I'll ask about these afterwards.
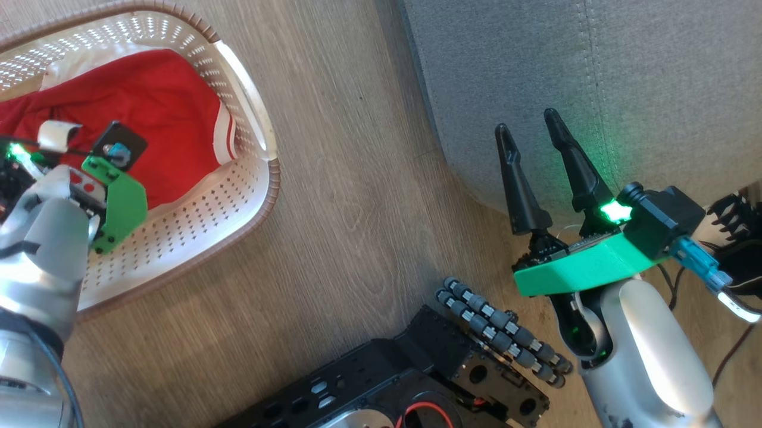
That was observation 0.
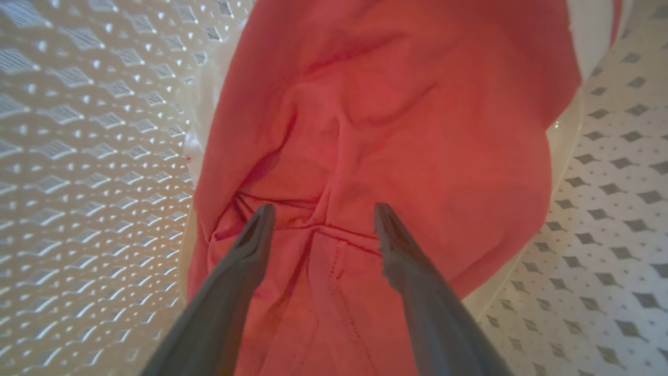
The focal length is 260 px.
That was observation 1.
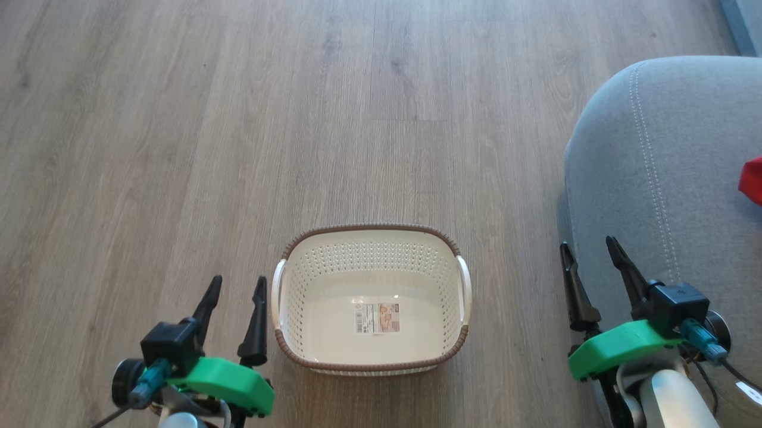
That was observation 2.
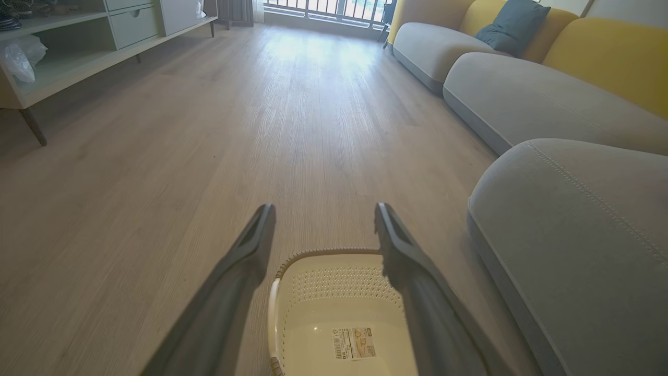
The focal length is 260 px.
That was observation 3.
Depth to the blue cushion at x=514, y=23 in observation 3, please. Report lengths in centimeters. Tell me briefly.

It's about 158 cm away.

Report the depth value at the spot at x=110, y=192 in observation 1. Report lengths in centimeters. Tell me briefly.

I'd say 11 cm.

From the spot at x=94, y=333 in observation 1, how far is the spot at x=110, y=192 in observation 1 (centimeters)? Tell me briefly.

That's roughly 7 cm.

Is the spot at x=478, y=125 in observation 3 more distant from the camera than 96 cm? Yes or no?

yes

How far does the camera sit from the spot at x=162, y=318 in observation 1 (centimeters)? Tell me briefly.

Somewhere near 16 cm.

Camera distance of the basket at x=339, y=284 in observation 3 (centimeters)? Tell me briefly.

Estimated at 52 cm.

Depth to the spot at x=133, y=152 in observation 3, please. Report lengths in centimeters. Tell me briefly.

Looks like 85 cm.

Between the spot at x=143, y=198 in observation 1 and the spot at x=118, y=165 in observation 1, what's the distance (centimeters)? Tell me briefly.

About 2 cm apart.

